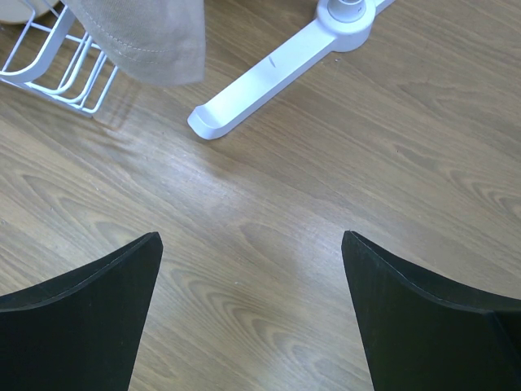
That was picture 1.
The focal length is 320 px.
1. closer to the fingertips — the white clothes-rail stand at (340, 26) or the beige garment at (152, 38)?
the beige garment
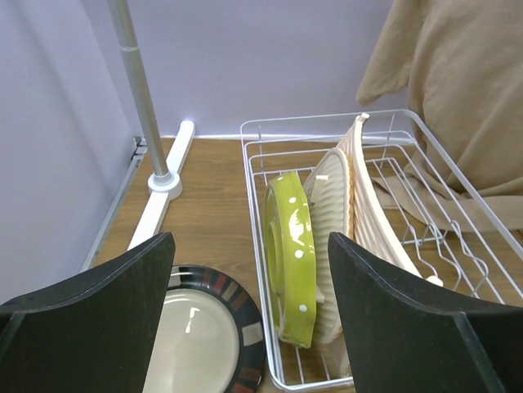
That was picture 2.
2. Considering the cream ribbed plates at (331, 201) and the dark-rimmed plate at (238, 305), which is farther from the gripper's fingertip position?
the dark-rimmed plate
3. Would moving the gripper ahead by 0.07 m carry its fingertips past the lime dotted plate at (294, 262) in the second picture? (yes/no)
yes
